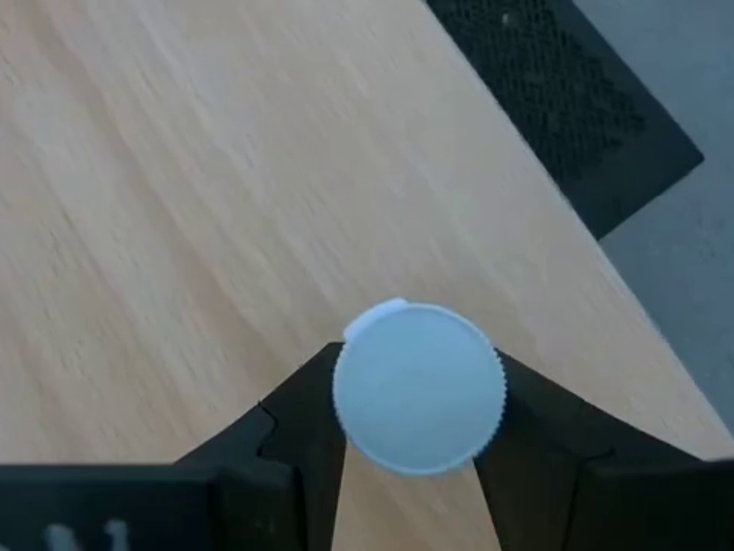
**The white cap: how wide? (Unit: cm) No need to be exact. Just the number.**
3

